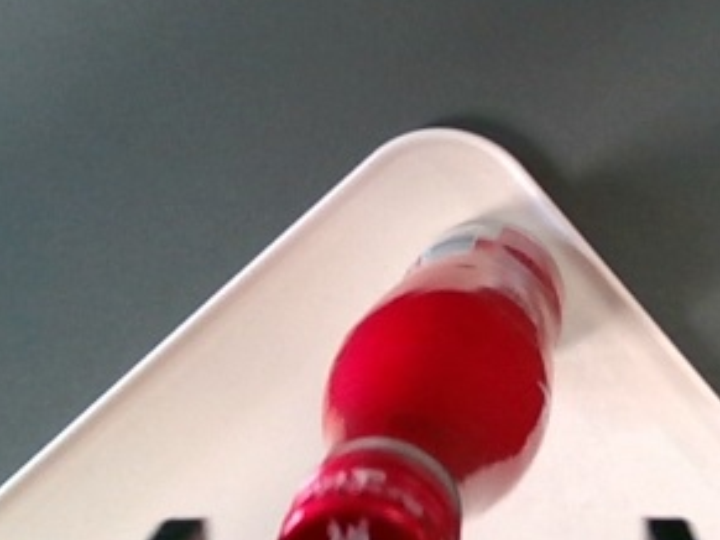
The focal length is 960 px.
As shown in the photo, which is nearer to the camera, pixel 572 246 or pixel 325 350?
pixel 572 246

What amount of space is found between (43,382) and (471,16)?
0.197 m

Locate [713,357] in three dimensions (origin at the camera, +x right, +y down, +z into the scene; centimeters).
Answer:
(11.7, 2.9, 30.5)

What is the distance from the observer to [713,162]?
29.4 cm

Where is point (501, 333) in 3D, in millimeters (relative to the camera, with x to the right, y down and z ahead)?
(30, 13, 201)

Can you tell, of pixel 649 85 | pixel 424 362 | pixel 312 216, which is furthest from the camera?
pixel 312 216

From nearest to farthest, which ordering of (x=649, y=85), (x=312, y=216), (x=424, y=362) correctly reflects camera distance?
1. (x=424, y=362)
2. (x=649, y=85)
3. (x=312, y=216)

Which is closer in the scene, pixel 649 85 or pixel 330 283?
pixel 649 85

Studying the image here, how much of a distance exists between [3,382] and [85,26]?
12.9 centimetres

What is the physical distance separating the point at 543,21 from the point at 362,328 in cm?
14.0

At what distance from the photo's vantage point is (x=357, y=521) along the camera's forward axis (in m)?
0.148

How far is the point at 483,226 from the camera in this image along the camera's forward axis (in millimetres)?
307

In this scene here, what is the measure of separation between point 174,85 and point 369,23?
69mm

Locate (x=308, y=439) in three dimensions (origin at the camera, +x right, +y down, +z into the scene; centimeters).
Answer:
(-1.7, 5.8, 33.4)

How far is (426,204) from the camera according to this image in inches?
12.27

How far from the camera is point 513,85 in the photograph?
0.302 m

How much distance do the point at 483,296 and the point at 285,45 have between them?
13.9cm

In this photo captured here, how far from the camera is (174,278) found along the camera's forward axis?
0.337 meters

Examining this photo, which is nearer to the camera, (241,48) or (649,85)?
(649,85)

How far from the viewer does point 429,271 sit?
9.57 inches

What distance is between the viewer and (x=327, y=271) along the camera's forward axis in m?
0.322

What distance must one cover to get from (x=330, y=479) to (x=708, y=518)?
0.206 metres

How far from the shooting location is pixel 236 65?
319mm
